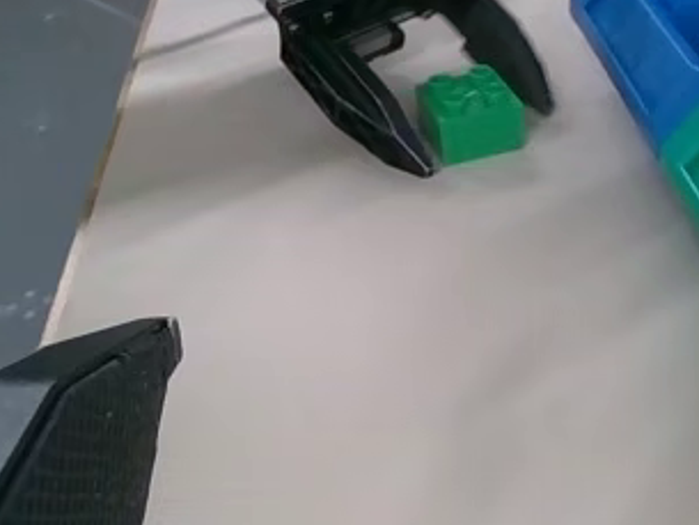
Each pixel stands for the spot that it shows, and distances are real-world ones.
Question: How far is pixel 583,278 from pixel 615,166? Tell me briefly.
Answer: I get 6.5 centimeters.

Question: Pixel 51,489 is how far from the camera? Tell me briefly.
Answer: Around 7.2 centimeters.

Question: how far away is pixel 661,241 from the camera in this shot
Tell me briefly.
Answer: Around 27.2 centimeters.

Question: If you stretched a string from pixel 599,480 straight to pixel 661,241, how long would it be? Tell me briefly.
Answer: Around 9.5 centimeters.

